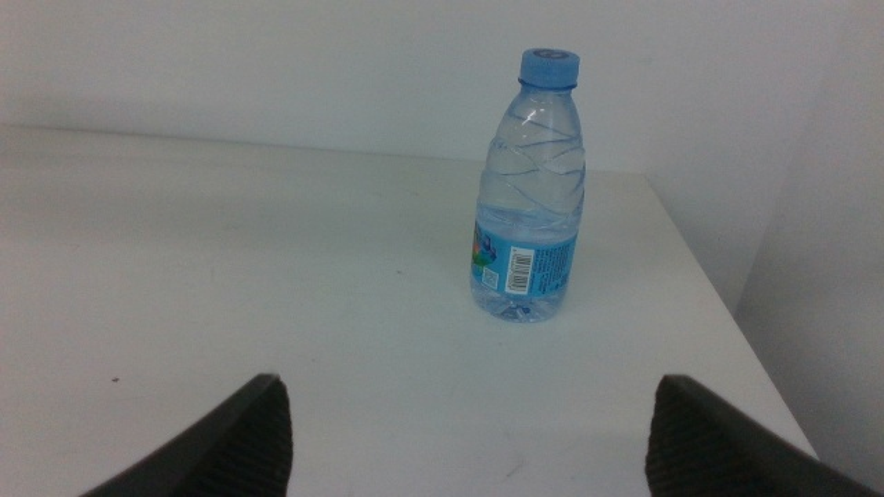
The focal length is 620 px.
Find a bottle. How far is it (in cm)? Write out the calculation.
Pixel: (529, 205)
Edges: (482, 176), (583, 193)
Apparent span = √((583 - 482)² + (193 - 176)²) = 102 px
Physical span ≈ 6.2 cm
Distance from the camera = focal length · physical span / apparent span = 620 · 6.2 / 102 = 37.7 cm
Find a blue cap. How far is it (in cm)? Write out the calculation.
Pixel: (550, 64)
Edges: (521, 65), (577, 72)
Apparent span = √((577 - 521)² + (72 - 65)²) = 56 px
Physical span ≈ 3.2 cm
Distance from the camera = focal length · physical span / apparent span = 620 · 3.2 / 56 = 35.4 cm
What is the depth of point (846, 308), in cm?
53.7
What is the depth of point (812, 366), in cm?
57.8
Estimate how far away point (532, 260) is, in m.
0.387
